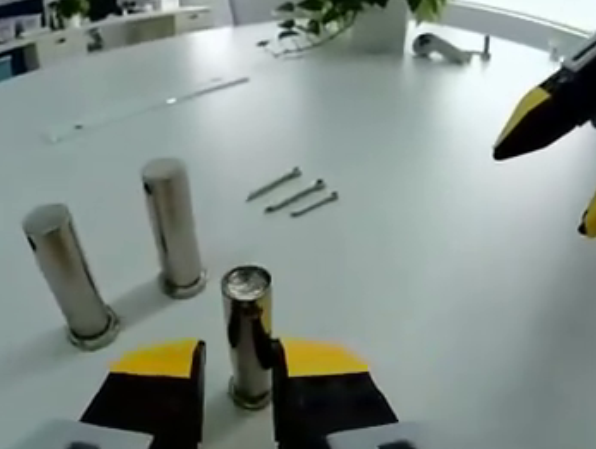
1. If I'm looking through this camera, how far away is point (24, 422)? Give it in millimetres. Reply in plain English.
Measured from the camera, point (24, 422) is 99 millimetres away.
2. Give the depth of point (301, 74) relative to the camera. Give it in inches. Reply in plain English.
Point (301, 74) appears at a camera distance of 20.8 inches.
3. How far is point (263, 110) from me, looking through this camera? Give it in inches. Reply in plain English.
The distance between the lens and point (263, 110) is 15.1 inches.
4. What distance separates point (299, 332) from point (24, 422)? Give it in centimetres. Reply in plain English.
Straight-line distance, point (299, 332) to point (24, 422): 12.4 centimetres.
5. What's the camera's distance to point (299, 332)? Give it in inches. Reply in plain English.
Point (299, 332) is at a depth of 6.1 inches.
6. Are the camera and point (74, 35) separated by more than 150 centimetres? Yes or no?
Yes
